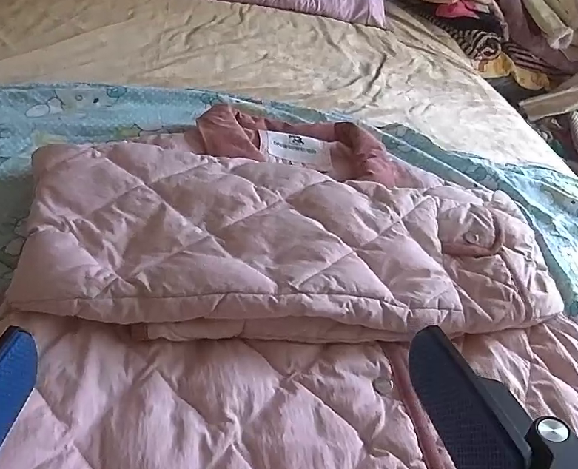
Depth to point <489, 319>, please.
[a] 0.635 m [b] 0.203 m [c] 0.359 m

[c]

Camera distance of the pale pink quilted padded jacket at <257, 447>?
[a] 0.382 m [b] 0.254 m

[b]

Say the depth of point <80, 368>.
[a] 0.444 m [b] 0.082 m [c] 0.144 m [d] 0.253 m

[d]

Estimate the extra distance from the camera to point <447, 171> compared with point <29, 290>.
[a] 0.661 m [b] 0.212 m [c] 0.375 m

[c]

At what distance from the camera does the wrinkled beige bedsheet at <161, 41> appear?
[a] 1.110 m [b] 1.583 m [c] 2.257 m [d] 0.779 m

[d]

